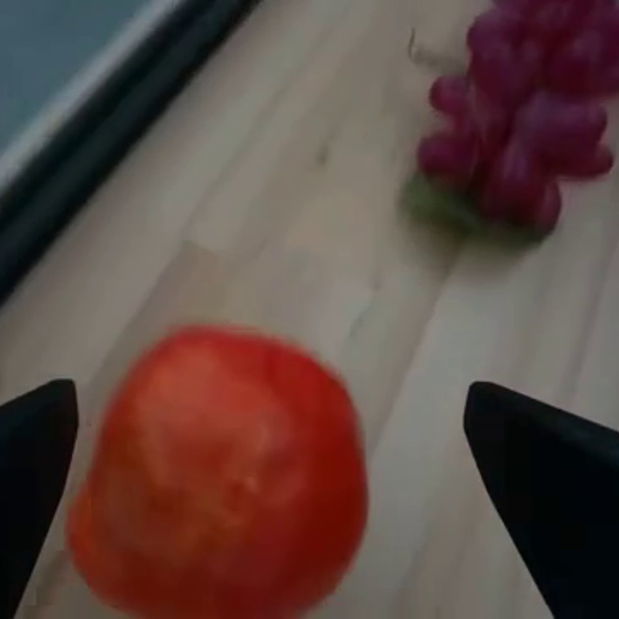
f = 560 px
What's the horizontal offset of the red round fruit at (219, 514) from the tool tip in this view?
0.013 m left.

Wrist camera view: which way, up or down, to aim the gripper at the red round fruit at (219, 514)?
Down.

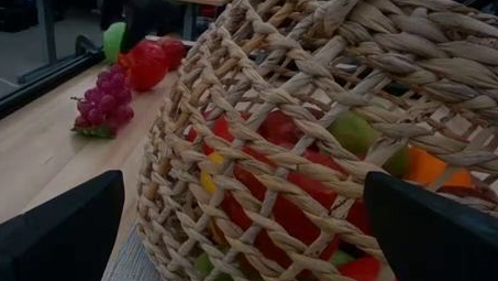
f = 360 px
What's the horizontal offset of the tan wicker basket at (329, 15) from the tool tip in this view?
0.034 m right.

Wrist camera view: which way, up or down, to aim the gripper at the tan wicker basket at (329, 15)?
Up.

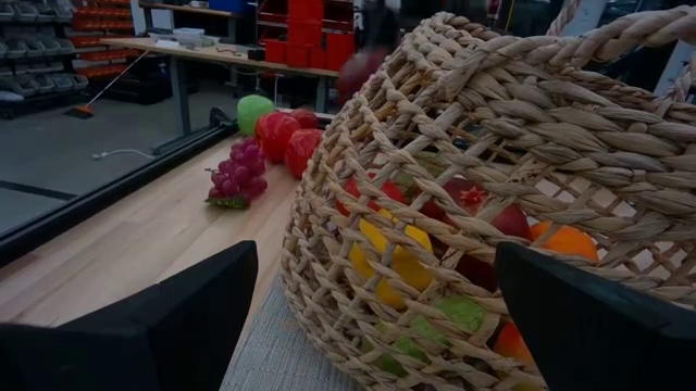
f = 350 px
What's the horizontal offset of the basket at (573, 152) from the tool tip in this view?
0.072 m right.

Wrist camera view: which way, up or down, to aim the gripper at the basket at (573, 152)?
Up.

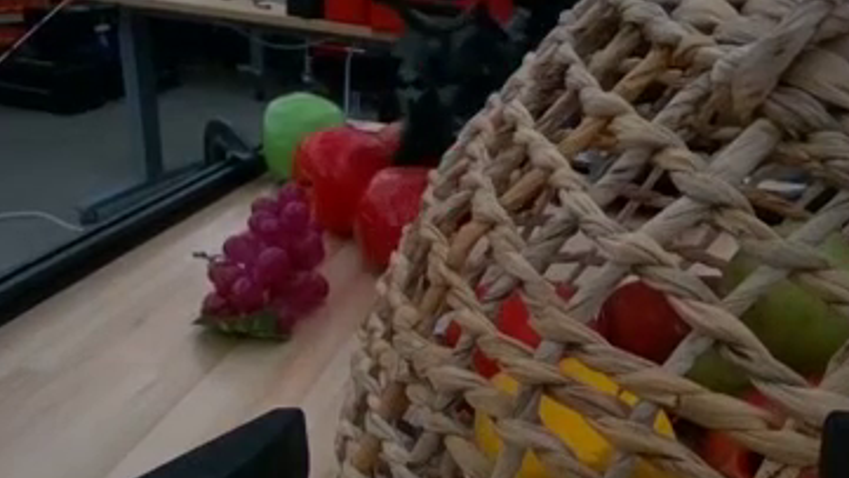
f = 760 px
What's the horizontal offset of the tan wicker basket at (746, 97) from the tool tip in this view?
0.034 m right.

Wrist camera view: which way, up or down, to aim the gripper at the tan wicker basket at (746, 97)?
Up.

